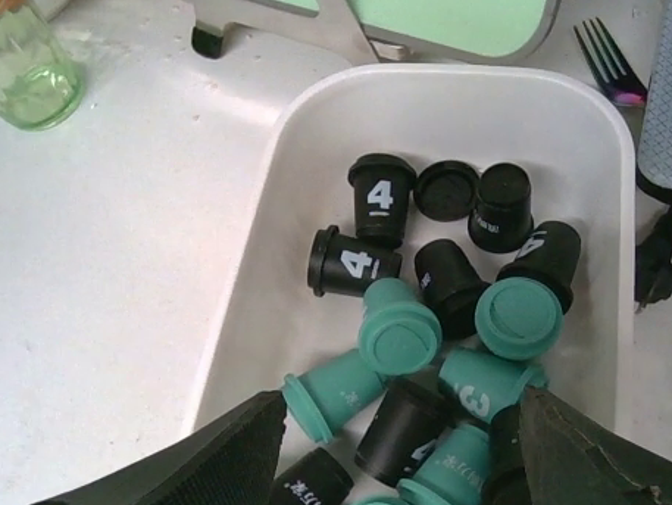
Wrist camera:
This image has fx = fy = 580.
[request] Are the gripper fingertips closer than 4 in to the green board at pixel (477, 16)?
[reply] No
